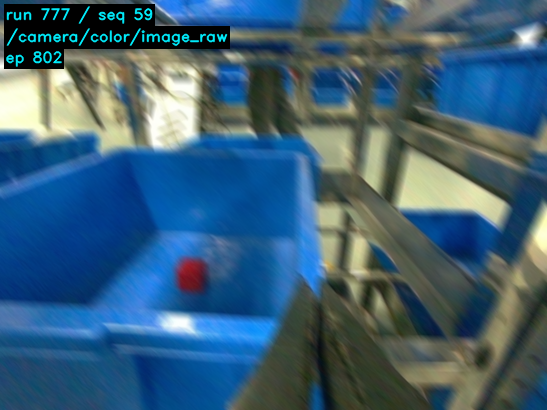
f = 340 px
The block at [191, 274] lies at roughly 19.3 in from the camera.
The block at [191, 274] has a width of 1.7 in.
